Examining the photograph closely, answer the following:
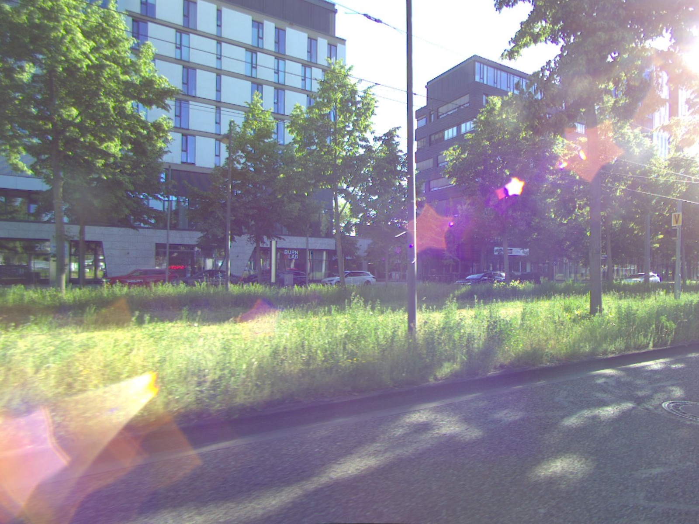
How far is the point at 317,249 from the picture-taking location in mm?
45774

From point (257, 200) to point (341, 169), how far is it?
10.9 metres

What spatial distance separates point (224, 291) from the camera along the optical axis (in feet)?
46.1

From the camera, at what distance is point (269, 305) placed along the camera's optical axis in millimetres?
13300

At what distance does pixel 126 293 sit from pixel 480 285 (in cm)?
1477

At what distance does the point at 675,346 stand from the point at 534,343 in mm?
3324

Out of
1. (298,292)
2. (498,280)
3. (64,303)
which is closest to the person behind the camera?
(64,303)

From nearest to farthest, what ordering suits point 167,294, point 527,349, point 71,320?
1. point 527,349
2. point 71,320
3. point 167,294

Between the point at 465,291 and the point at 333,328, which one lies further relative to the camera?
the point at 465,291

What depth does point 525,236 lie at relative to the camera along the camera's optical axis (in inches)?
1644

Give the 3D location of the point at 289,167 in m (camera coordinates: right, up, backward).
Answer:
(-2.68, 4.06, -19.46)

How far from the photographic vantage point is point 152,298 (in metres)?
12.9

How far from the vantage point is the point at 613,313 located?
7974 millimetres

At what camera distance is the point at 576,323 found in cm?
696

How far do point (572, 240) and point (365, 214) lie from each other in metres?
22.4

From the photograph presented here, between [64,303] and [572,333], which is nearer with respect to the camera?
[572,333]

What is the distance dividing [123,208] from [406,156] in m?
19.9

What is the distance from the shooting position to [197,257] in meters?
46.0

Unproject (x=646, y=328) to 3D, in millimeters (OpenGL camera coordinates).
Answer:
(5409, -1157, -7604)

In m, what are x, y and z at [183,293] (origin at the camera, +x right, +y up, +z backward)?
(-5.14, -0.93, -13.54)

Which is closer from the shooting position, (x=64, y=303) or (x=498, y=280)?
(x=64, y=303)

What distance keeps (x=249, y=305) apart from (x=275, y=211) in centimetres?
1458

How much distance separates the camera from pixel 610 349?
666 centimetres
